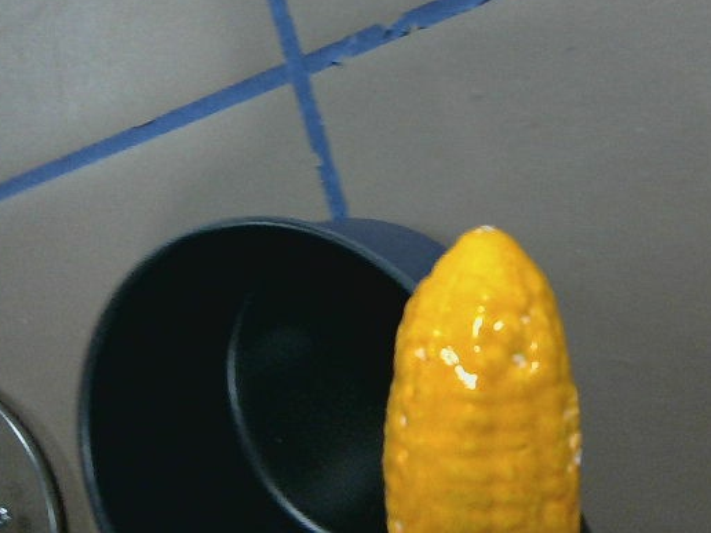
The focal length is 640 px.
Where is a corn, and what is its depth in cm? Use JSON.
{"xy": [482, 408], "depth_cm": 11.4}
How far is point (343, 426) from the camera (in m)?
0.30
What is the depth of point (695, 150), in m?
0.25
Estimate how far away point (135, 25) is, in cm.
34.1
